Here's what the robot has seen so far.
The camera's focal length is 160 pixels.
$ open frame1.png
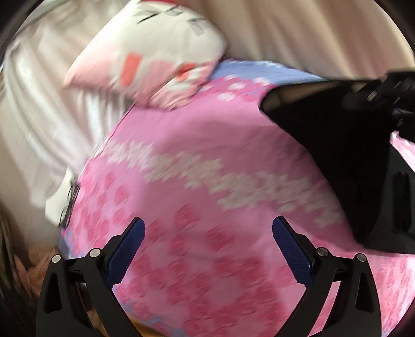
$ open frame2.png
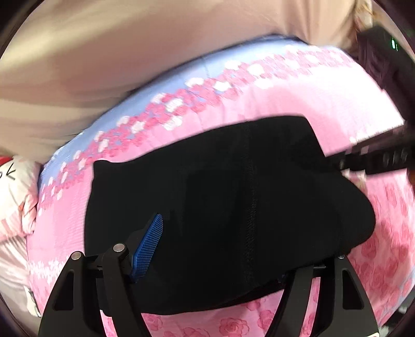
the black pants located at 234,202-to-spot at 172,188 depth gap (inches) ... 1.2
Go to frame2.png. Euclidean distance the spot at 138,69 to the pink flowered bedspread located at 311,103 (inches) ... 14.4
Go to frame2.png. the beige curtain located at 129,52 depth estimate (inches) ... 8.7
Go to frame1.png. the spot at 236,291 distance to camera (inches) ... 6.2
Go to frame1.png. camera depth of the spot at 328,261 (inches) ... 2.1
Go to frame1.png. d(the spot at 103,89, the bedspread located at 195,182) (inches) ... 14.6
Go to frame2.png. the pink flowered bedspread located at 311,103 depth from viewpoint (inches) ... 7.9
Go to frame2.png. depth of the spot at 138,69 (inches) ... 11.3
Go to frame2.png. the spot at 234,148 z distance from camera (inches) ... 6.7
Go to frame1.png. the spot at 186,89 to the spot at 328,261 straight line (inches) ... 15.9
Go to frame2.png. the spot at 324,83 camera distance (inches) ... 8.4
